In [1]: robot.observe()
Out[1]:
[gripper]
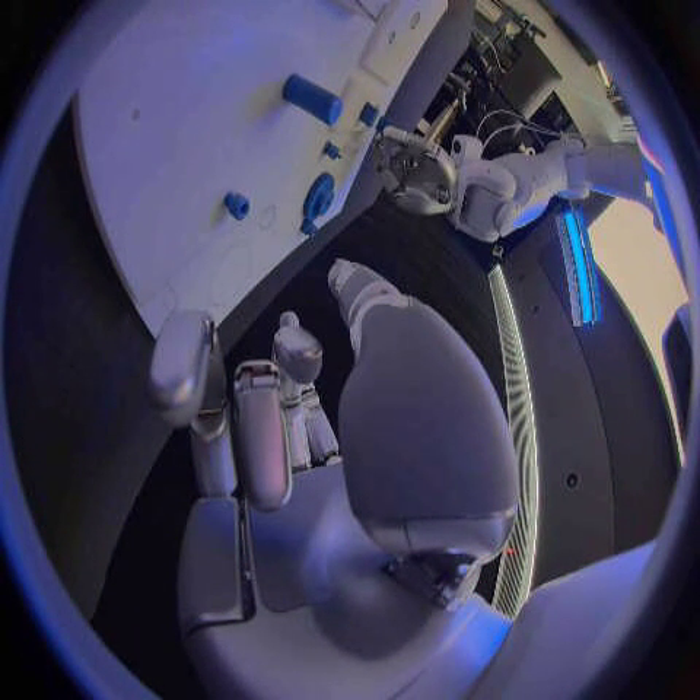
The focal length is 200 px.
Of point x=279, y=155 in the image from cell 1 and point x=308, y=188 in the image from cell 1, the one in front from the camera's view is point x=279, y=155 in the image from cell 1.
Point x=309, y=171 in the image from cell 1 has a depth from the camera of 19.0 cm.
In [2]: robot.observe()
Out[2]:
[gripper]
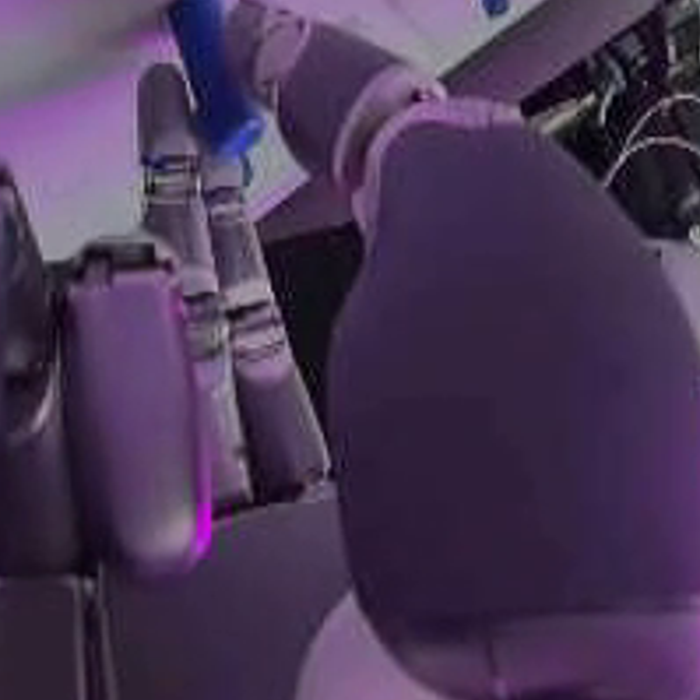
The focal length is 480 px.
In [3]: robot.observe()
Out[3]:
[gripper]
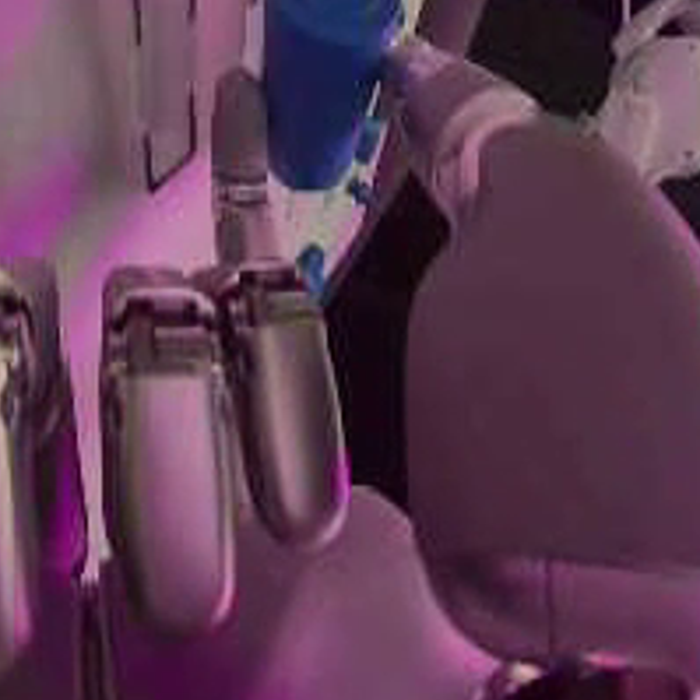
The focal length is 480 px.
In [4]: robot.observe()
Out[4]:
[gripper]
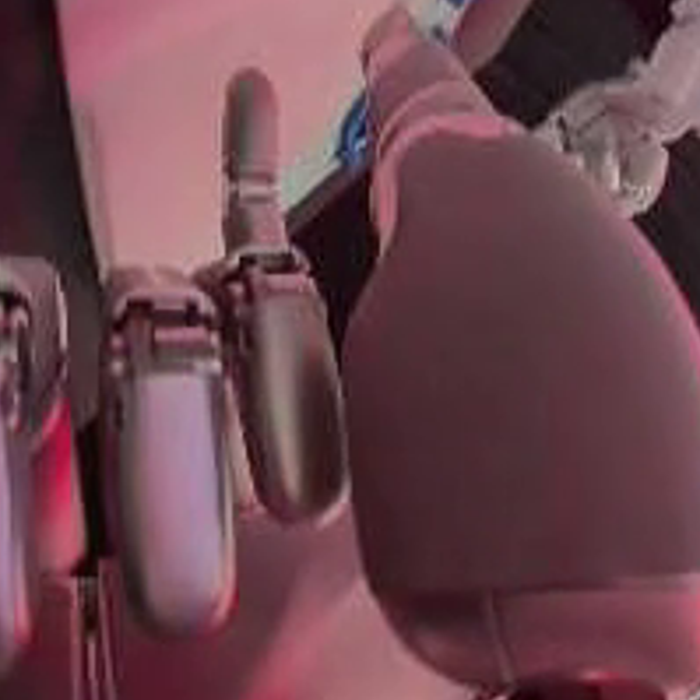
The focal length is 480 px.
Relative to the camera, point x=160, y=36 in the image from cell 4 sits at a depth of 13.5 cm.
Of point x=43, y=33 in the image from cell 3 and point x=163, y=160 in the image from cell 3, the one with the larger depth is point x=163, y=160 in the image from cell 3.
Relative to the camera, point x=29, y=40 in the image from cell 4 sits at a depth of 9.9 cm.
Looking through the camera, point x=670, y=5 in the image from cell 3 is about 26.9 cm away.
